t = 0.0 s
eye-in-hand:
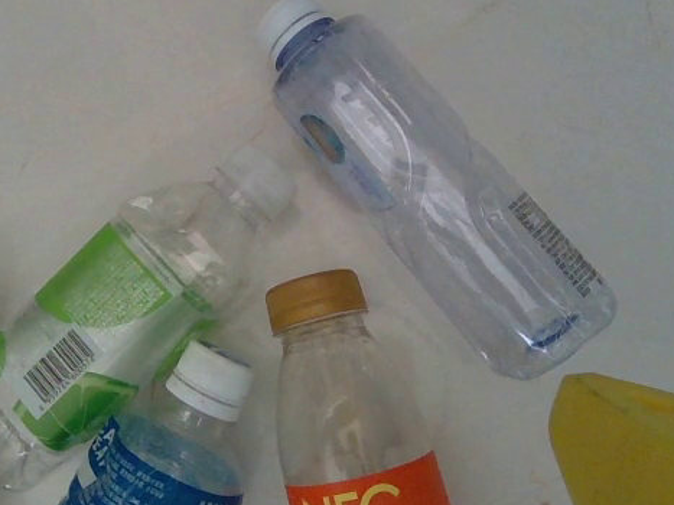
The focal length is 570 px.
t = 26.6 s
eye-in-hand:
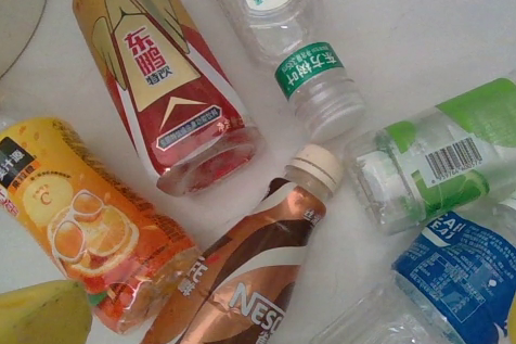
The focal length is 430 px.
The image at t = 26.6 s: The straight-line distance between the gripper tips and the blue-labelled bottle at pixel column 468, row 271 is 12.9 centimetres.
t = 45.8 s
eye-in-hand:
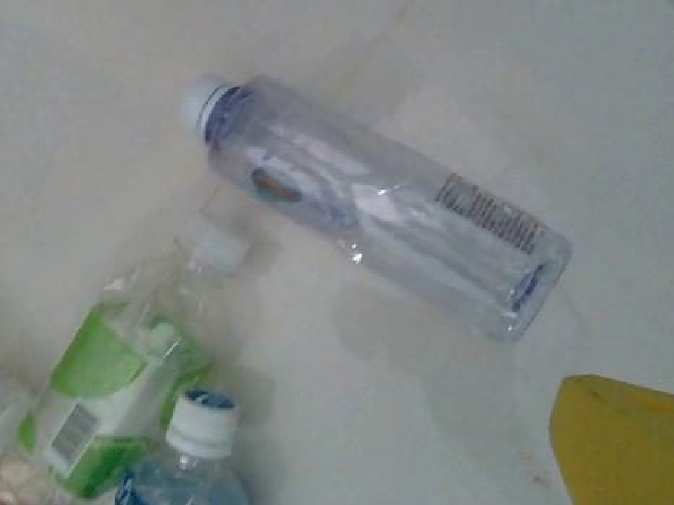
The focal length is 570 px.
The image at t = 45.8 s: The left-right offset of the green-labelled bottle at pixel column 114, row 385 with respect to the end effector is 6.8 centimetres left.
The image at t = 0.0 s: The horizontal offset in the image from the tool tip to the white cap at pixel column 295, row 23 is 1.1 centimetres right.
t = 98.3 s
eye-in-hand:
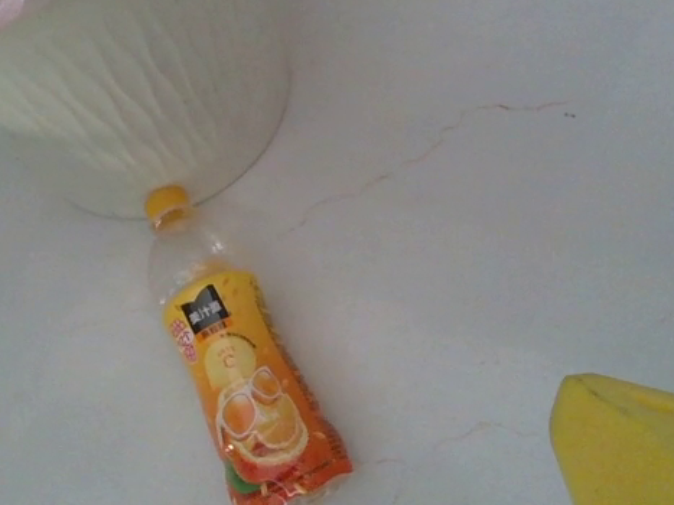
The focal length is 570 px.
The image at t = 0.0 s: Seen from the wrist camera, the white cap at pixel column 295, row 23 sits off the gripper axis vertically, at 2.9 centimetres up.
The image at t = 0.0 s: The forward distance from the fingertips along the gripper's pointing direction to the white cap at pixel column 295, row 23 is 18.1 centimetres.
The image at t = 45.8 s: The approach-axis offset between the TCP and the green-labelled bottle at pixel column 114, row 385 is 11.7 centimetres.
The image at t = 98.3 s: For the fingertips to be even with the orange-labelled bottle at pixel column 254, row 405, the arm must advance 14.0 centimetres.
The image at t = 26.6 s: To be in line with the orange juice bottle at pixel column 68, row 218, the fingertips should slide 12.0 centimetres left.
